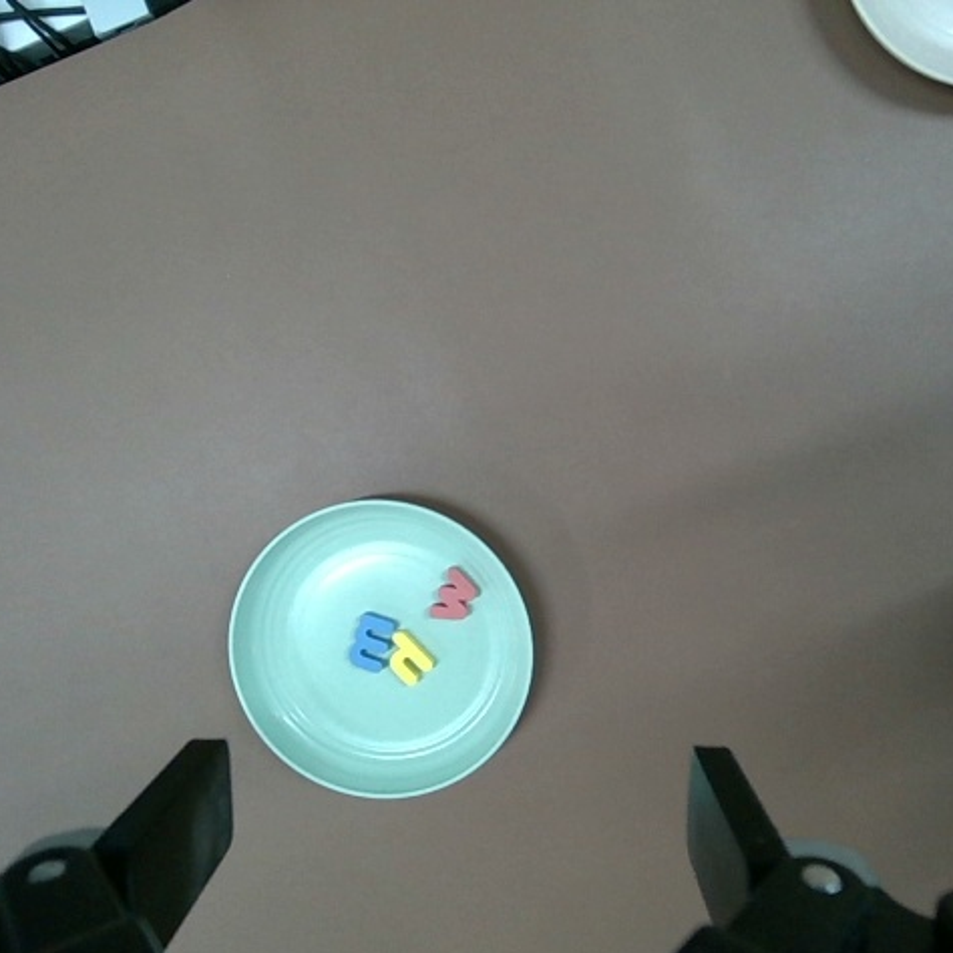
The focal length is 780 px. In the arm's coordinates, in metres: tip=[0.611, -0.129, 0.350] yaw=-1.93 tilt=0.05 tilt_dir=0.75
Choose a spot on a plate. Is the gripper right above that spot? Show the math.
Plate: pixel (380, 628)
Spot straight below the gripper: (522, 549)
Gap right in the image ≈ -0.096 m
Gap up in the image ≈ -0.050 m
Image right, in the arm's axes = (cos(yaw), sin(yaw)) = (cos(-1.93), sin(-1.93)) = (-0.352, -0.936)
Image up, in the arm's axes = (-sin(yaw), cos(yaw)) = (0.936, -0.352)
Move = gap right × image right + gap up × image up = -0.096 × (-0.352, -0.936) + (-0.050) × (0.936, -0.352) = (-0.013, 0.107) m
Target = tip + move = (0.611, -0.129) + (-0.013, 0.107) = (0.598, -0.022) m
Length of the move = √((-0.013)² + 0.107²) = 0.108 m
Lined up (within 0.02 m)? 0.108 ≥ 0.02, so no
